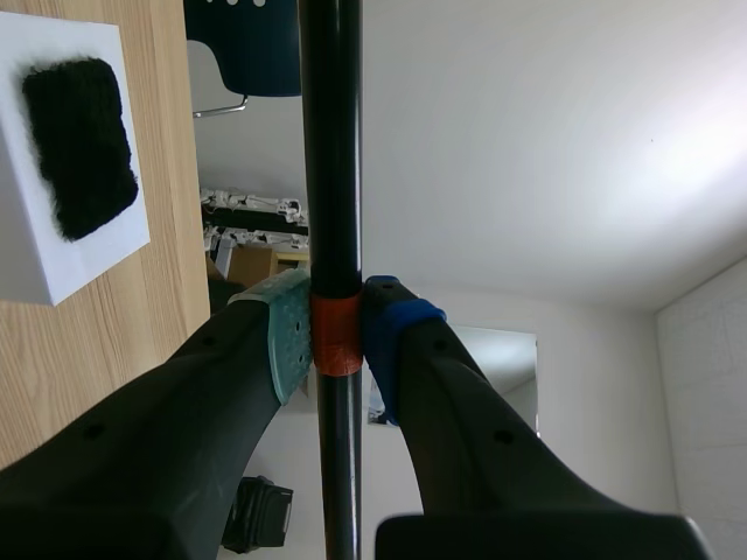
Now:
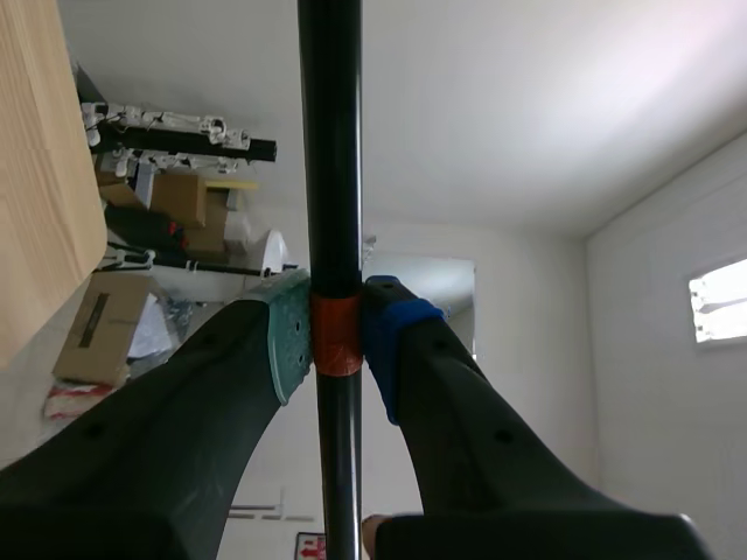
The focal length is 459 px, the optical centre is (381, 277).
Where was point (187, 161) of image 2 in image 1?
[263, 237]
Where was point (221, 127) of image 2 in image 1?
[296, 208]
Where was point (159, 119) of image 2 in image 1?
[243, 202]
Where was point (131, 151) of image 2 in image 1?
[215, 228]
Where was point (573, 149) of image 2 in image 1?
[637, 225]
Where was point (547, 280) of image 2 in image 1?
[615, 356]
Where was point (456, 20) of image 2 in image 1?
[516, 112]
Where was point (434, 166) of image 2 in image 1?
[495, 241]
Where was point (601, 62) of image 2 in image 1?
[661, 145]
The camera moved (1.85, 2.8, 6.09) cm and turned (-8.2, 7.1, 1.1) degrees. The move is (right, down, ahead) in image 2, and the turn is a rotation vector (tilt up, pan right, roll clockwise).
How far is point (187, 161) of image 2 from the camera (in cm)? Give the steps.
Same point in image 1: (263, 237)
Lens distortion: small
With the camera's turn undone = (263, 237) rotated by (8.2, -7.1, -1.1) degrees = (195, 169)
Parallax in x = 195 - 187 = 8 px, too small to triangulate
Depth by eye ~ 196.8 cm
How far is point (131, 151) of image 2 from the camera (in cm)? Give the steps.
Same point in image 1: (215, 228)
Lens distortion: small
With the camera's turn undone = (215, 228) rotated by (8.2, -7.1, -1.1) degrees = (140, 159)
Parallax in x = 140 - 131 = 9 px, too small to triangulate
Depth by eye ~ 190.7 cm
